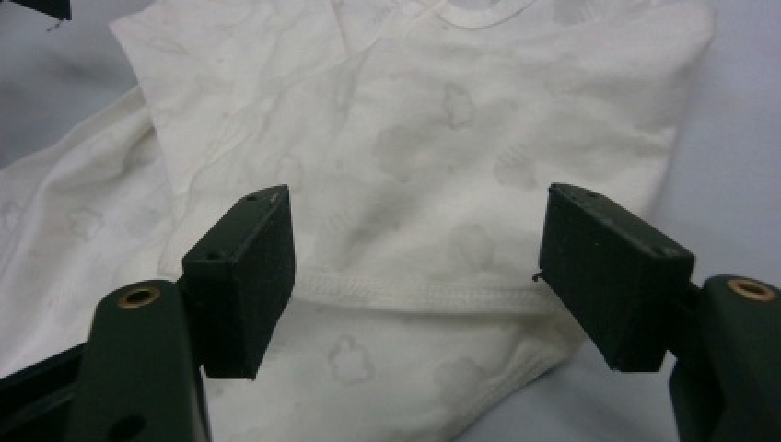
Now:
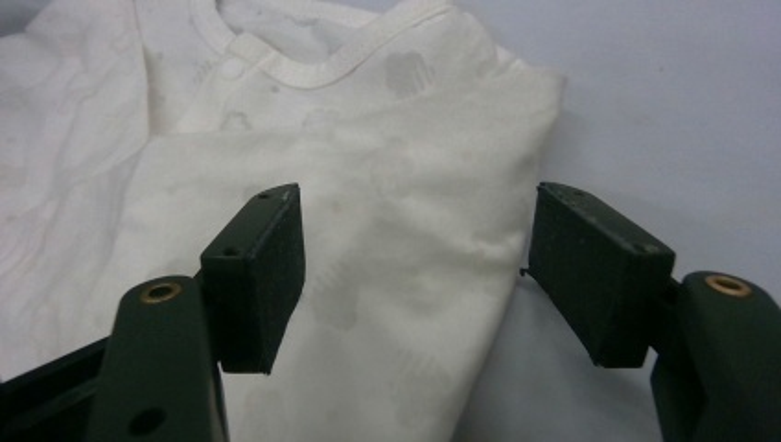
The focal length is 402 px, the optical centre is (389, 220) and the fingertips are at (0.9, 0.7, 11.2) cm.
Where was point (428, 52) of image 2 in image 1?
out of view
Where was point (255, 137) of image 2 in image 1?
[451, 48]
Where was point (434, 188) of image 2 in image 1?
[604, 88]
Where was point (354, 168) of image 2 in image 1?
[530, 77]
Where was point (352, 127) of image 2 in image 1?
[530, 46]
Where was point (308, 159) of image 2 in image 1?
[491, 69]
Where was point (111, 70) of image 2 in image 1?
[303, 11]
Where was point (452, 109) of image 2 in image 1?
[617, 33]
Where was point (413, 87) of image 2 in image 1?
[581, 17]
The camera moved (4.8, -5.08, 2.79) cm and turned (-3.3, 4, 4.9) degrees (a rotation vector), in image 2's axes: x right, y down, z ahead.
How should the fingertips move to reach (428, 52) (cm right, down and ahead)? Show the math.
Same point in image 1: out of view, so can't triangulate
Depth by eye ≈ 12.4 cm
Right of the camera = (x - centre x) × depth / focal length = (428 - 389) × 12.4 / 402 = 1.2 cm
Down from the camera = (y - centre y) × depth / focal length = (52 - 220) × 12.4 / 402 = -5.2 cm
From the fingertips = (right, down, depth) - fingertips = (1.2, -5.2, 12.4) - (0.9, 0.7, 11.2) = (0.3, -5.9, 1.2) cm
Between the fingers? no
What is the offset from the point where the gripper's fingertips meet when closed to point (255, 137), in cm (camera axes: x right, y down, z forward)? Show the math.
Same point in image 1: (451, 48)
Lens distortion: small
With the camera's turn undone = (451, 48) rotated by (3.3, -4, -4.9) degrees = (408, 18)
Shift in x = 408 - 255 = 153 px
Pixels from centre = 408 - 389 = 19 px
Depth = (focal length × move right - pixels from centre × move ahead) / shift = (402 × 4.8 - 19 × 2.79) / 153 = (1929.6 - 53.01) / 153 = 1876.59 / 153 = 12.3 cm
Right of the camera = (x - centre x) × depth / focal length = (255 - 389) × 12.3 / 402 = -4.1 cm
Down from the camera = (y - centre y) × depth / focal length = (137 - 220) × 12.3 / 402 = -2.5 cm
From the fingertips = (right, down, depth) - fingertips = (-4.1, -2.5, 12.3) - (0.9, 0.7, 11.2) = (-5.0, -3.2, 1.1) cm
Between the fingers? no
